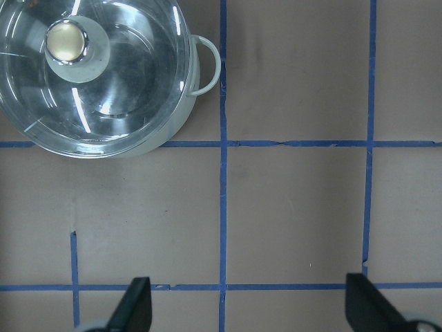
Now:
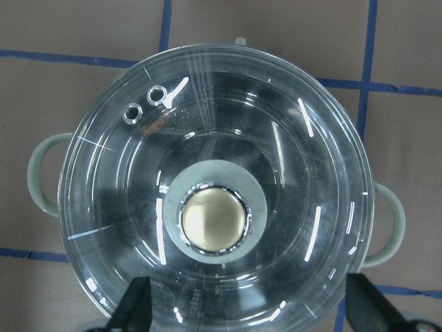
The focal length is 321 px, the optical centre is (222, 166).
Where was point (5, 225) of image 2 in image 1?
out of view
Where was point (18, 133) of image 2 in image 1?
out of view
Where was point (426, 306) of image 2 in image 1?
[288, 152]
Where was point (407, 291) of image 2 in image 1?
[272, 143]
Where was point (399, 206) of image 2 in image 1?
[216, 49]
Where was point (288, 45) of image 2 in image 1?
out of view
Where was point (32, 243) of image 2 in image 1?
out of view
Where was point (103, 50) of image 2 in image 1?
out of view
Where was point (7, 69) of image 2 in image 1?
out of view
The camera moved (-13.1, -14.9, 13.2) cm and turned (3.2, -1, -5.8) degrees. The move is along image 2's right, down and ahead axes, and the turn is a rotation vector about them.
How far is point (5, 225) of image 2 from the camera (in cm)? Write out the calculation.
Match in image 1: out of view, so can't triangulate
Depth by eye ≈ 38.7 cm
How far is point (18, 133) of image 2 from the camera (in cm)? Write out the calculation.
Match in image 1: out of view, so can't triangulate
Depth by eye ≈ 38.2 cm
